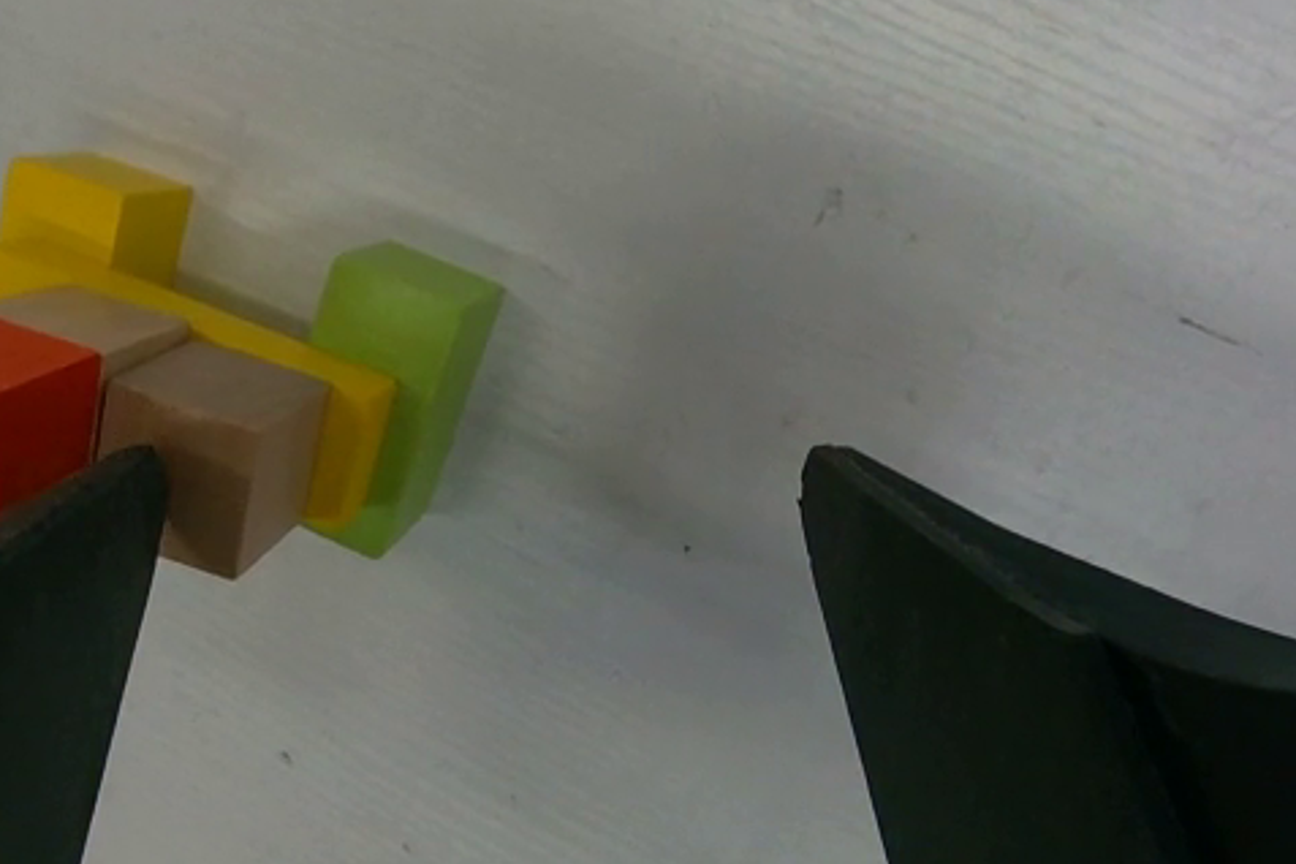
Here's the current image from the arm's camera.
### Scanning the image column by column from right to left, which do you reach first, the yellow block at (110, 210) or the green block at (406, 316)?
the green block

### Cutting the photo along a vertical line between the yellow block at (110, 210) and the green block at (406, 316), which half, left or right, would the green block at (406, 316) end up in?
right

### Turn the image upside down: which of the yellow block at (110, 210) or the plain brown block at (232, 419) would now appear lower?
the yellow block

